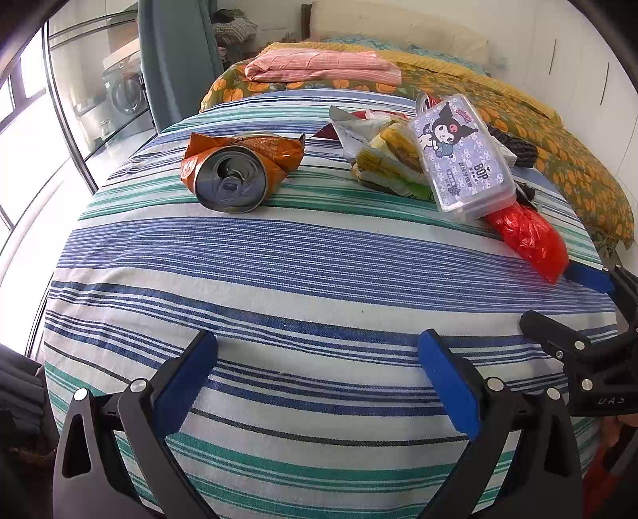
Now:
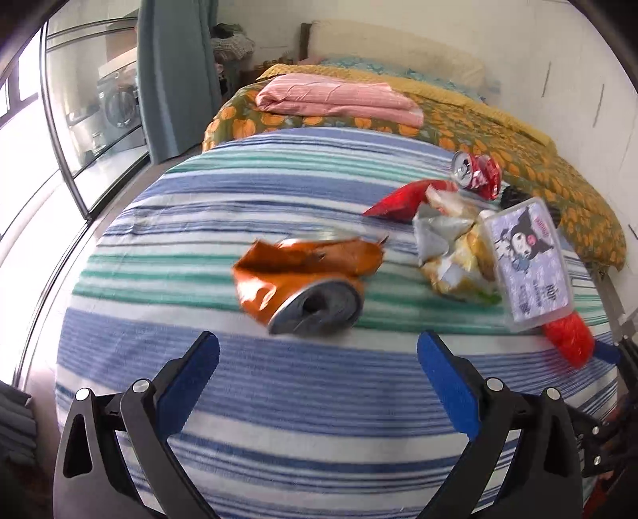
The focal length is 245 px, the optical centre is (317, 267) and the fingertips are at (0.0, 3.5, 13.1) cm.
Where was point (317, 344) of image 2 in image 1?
[241, 217]
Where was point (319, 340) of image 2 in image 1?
[243, 214]
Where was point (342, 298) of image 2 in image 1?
[249, 168]
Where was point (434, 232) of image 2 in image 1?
[351, 130]
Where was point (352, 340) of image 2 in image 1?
[270, 214]
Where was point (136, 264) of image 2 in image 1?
[128, 190]
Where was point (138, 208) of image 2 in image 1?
[135, 157]
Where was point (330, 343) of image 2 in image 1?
[251, 216]
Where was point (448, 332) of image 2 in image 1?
[370, 214]
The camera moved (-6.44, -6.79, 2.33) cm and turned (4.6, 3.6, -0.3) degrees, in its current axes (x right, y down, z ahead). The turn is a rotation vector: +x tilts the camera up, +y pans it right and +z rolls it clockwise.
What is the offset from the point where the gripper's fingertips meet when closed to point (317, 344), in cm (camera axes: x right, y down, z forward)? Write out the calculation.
Same point in image 1: (241, 217)
Lens distortion: small
With the camera's turn undone = (241, 217) rotated by (-4.6, -3.6, 0.3) degrees = (225, 236)
Parallax in y = 236 - 344 = -108 px
Pixels from centre = 236 - 267 = -31 px
Depth = (focal length × move down - pixels from centre × move ahead) / parallax = (245 × (-6.79) - (-31) × 2.33) / (-108) = (-1663.55 - (-72.23)) / (-108) = -1591.32 / (-108) = 14.7 cm
Right of the camera ≈ 0.0 cm
Down from the camera ≈ 4.8 cm
Offset = (right, down, depth) - fingertips = (0.0, 4.8, 14.7) - (0.0, 3.5, 13.1) = (0.0, 1.3, 1.6) cm
Would closing now pinch that exact spot? maybe
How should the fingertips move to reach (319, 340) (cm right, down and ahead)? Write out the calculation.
Same point in image 1: (243, 214)
Lens distortion: small
With the camera's turn undone = (243, 214) rotated by (-4.6, -3.6, 0.3) degrees = (227, 233)
Parallax in y = 233 - 340 = -107 px
Pixels from centre = 233 - 267 = -34 px
Depth = (focal length × move down - pixels from centre × move ahead) / parallax = (245 × (-6.79) - (-34) × 2.33) / (-107) = (-1663.55 - (-79.22)) / (-107) = -1584.33 / (-107) = 14.8 cm
Right of the camera = (x - centre x) × depth / focal length = (319 - 317) × 14.8 / 245 = 0.1 cm
Down from the camera = (y - centre y) × depth / focal length = (340 - 267) × 14.8 / 245 = 4.4 cm
Offset = (right, down, depth) - fingertips = (0.1, 4.4, 14.8) - (0.0, 3.5, 13.1) = (0.1, 0.9, 1.7) cm
Would closing now pinch that exact spot? maybe
